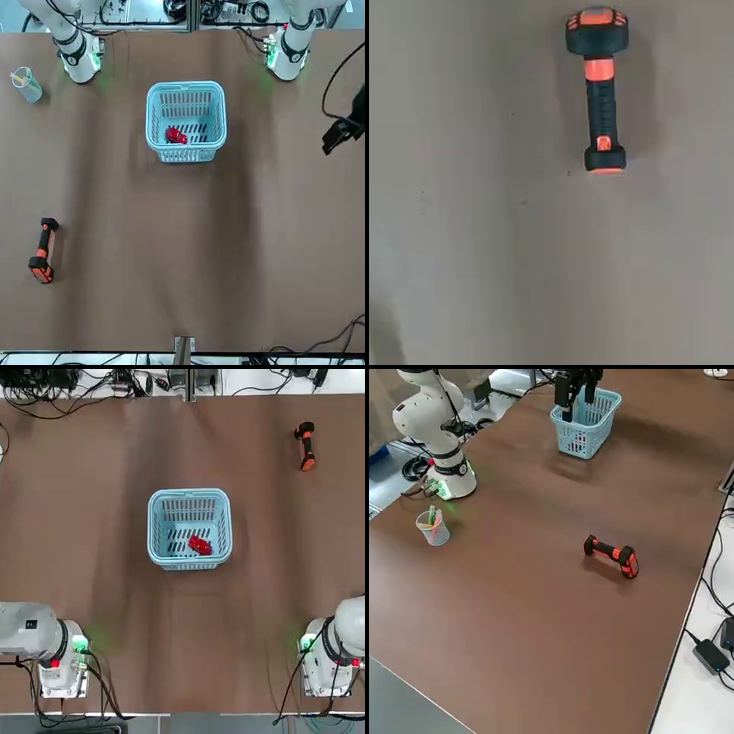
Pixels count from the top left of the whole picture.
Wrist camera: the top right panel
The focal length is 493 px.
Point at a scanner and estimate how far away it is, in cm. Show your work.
Pixel: (598, 86)
Endpoints: (596, 6), (596, 171)
Apparent size = 171 - 6 = 165 px
Real size ≈ 18.0 cm
Distance = focal length * real size / apparent size = 493 * 18.0 / 165 = 53.8 cm
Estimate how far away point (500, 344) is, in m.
0.669
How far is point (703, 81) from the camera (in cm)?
60.2
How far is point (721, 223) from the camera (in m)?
0.634
